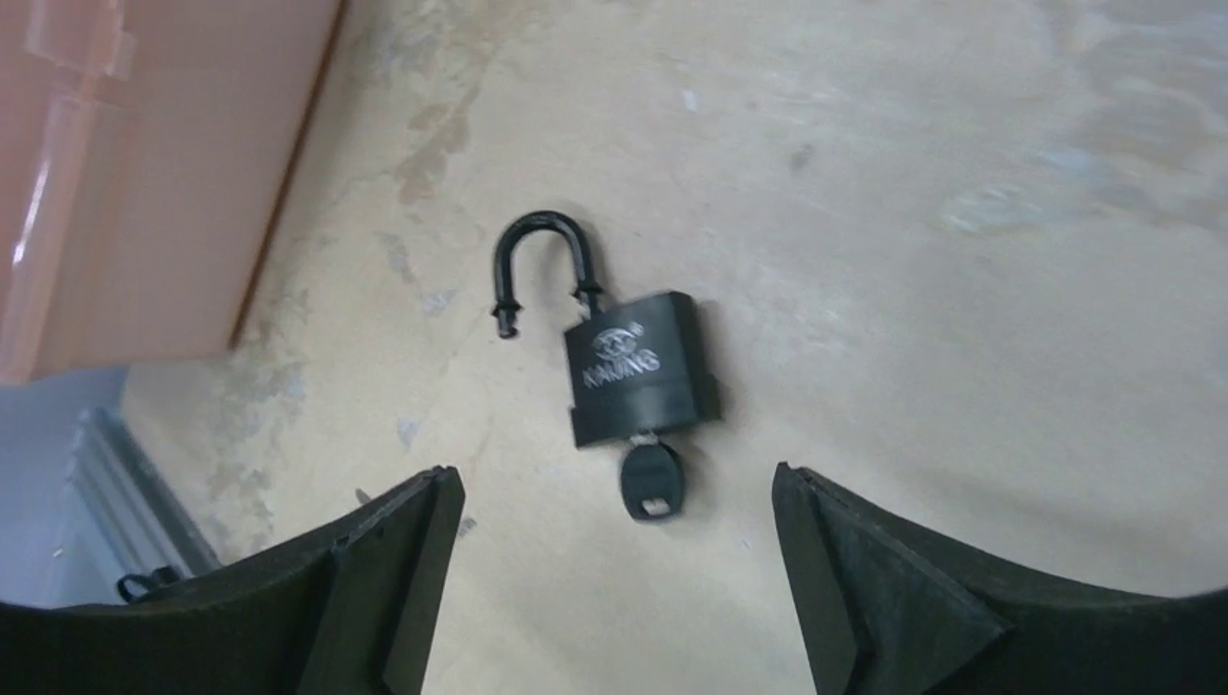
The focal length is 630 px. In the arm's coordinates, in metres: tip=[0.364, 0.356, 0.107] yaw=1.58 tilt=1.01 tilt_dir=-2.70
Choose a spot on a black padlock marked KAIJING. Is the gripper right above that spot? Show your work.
Black padlock marked KAIJING: pixel (646, 391)
Going straight down, the gripper lands at: (759, 444)
Offset right in the picture ~ -0.029 m
Offset up in the picture ~ 0.018 m
Picture right, in the arm's axes = (cos(yaw), sin(yaw)) = (cos(1.58), sin(1.58)) = (-0.009, 1.000)
Picture up, in the arm's axes = (-sin(yaw), cos(yaw)) = (-1.000, -0.009)
Move = offset right * picture right + offset up * picture up = -0.029 * (-0.009, 1.000) + 0.018 * (-1.000, -0.009) = (-0.018, -0.029) m
Goal = tip + move = (0.364, 0.356) + (-0.018, -0.029) = (0.346, 0.327) m
Distance to move = sqrt((-0.018)**2 + (-0.029)**2) = 0.034 m
Lined up (within 0.02 m)? 0.034 >= 0.02, so no
